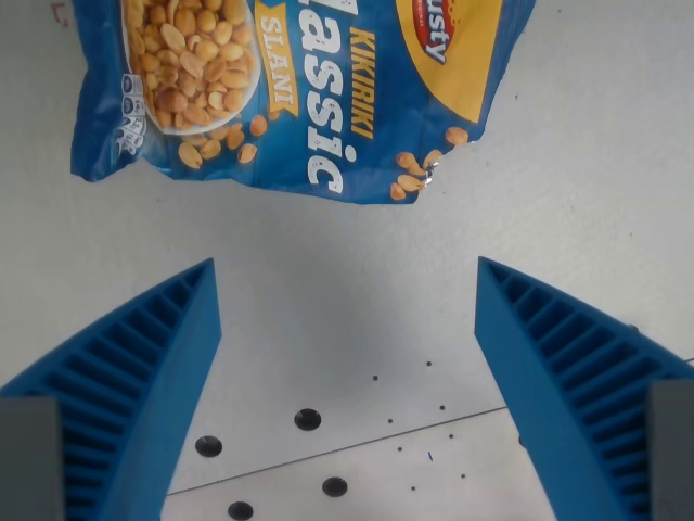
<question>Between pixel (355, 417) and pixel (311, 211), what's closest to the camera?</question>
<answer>pixel (311, 211)</answer>
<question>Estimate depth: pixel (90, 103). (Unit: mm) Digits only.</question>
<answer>313</answer>
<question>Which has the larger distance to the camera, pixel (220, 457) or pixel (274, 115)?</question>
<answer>pixel (220, 457)</answer>
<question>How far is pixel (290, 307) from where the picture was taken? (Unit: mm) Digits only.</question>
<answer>402</answer>
